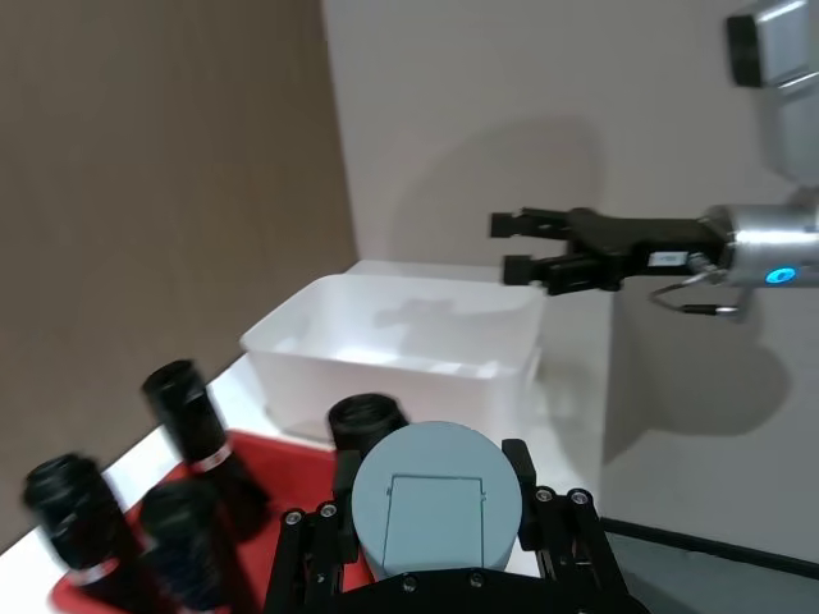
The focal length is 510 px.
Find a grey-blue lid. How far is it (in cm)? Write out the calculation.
Position in the image: (435, 503)
Opposite edges: (350, 504), (520, 491)
Apparent size = sqrt((520 - 350)^2 + (504 - 491)^2) = 170 px
Physical size: about 5.2 cm
Depth = focal length * physical size / apparent size = 510 * 5.2 / 170 = 15.6 cm
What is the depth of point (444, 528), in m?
0.15
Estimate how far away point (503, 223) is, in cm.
37.0
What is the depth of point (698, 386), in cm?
91.6
